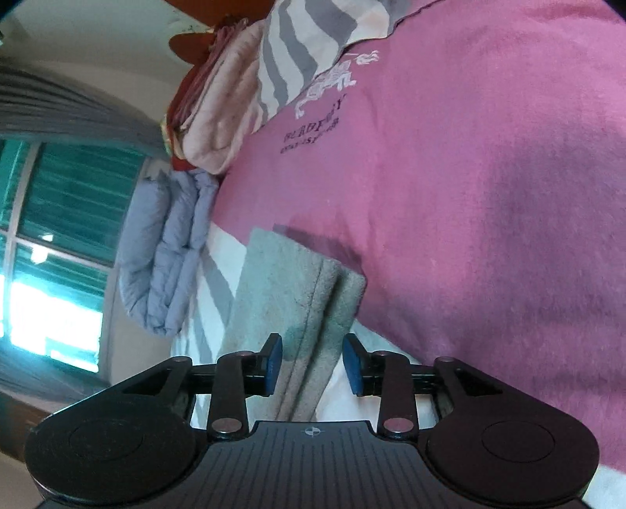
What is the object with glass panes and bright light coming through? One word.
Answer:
Window
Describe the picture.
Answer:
A black gripper is held over a bed with a folded grey-green cloth on pink and striped bedding, with a curtained window and more folded bedding in the background.
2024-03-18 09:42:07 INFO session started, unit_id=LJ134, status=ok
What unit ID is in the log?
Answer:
The unit ID is LJ134.
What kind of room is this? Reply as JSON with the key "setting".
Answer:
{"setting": "bedroom"}
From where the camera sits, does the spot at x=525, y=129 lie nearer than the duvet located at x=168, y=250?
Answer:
yes
